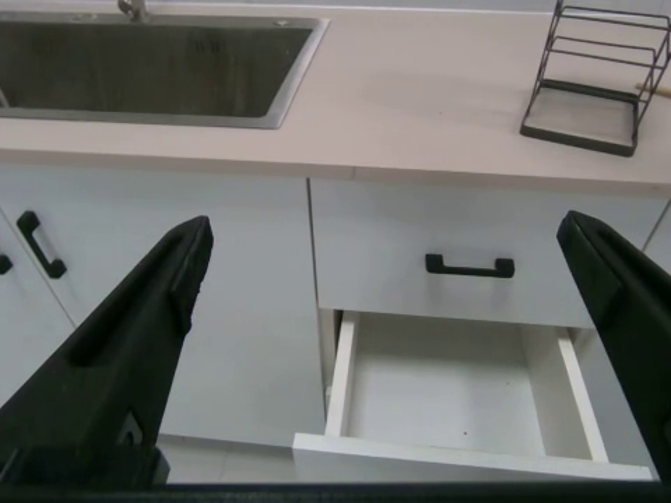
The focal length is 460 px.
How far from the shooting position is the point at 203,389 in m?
0.796

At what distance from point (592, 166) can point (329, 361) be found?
1.473 feet

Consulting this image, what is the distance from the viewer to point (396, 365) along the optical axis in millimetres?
747

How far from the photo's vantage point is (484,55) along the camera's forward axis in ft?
2.263

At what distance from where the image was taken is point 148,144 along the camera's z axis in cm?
49.3

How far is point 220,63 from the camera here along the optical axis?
86.1 centimetres

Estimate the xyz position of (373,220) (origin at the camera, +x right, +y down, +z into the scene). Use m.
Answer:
(0.044, -0.034, 0.511)

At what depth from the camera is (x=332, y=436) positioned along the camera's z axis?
498 millimetres

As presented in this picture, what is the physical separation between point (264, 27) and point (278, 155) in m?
0.463

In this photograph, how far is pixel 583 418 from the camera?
542mm

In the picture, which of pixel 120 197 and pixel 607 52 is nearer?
pixel 120 197

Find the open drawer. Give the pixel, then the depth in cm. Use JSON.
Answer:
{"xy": [456, 398], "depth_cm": 70.3}

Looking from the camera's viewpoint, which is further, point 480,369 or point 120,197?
point 480,369

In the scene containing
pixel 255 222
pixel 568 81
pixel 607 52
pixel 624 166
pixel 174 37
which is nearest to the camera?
pixel 624 166

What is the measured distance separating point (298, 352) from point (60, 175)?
0.385m

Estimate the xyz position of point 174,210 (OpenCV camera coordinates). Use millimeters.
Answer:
(-186, -47, 536)

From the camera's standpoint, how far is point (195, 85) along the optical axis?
893mm

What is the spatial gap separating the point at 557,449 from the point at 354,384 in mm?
302
